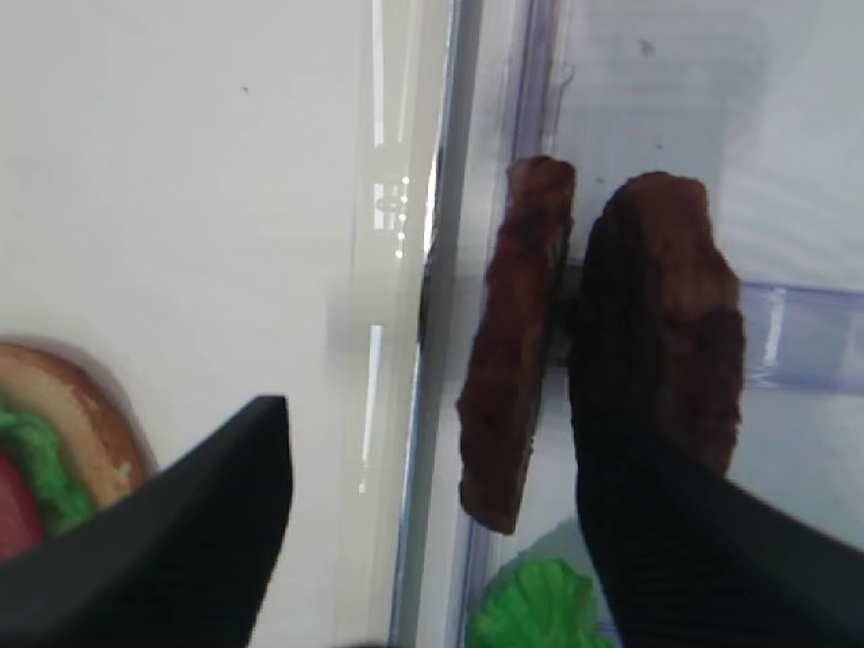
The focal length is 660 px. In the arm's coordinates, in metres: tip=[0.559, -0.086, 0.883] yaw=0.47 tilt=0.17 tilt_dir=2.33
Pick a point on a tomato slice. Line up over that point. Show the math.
Tomato slice: at (22, 533)
Spot straight below the gripper: (447, 318)
Offset right in the image: about -0.126 m
Offset up in the image: about -0.060 m
Image right, in the arm's axes = (cos(yaw), sin(yaw)) = (cos(0.47), sin(0.47)) = (0.892, 0.453)
Image up, in the arm's axes = (-sin(yaw), cos(yaw)) = (-0.453, 0.892)
Move = offset right * image right + offset up * image up = -0.126 * (0.892, 0.453) + (-0.060) * (-0.453, 0.892) = (-0.085, -0.111) m
Goal = tip + move = (0.559, -0.086) + (-0.085, -0.111) = (0.474, -0.197) m
Length of the move = sqrt((-0.085)^2 + (-0.111)^2) = 0.140 m
Already lined up (within 0.02 m)? 0.140 >= 0.02, so no
